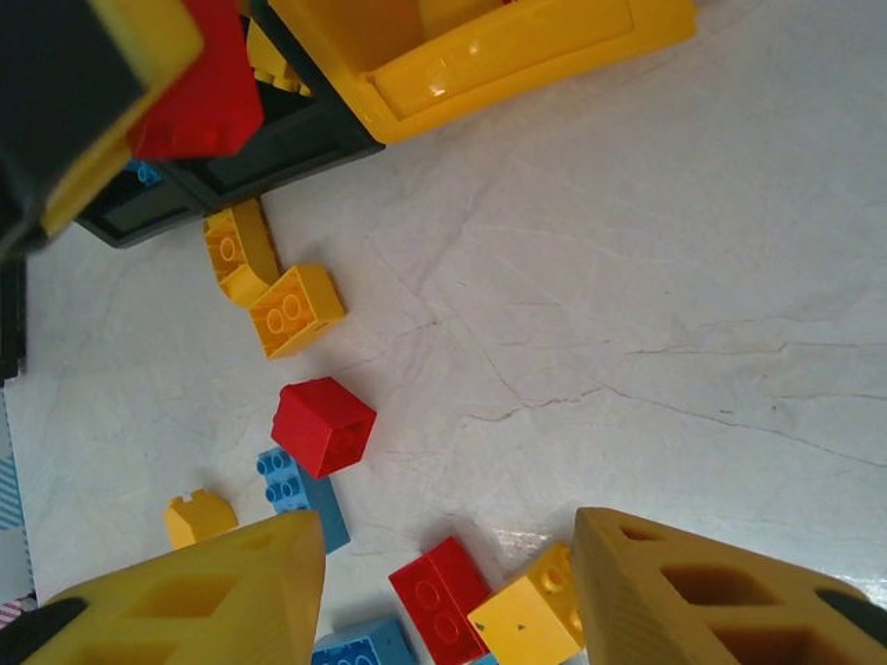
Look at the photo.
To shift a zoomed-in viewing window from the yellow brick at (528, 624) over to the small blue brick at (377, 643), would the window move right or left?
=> Left.
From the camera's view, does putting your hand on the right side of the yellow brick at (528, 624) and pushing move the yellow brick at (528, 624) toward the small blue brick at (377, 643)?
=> Yes.
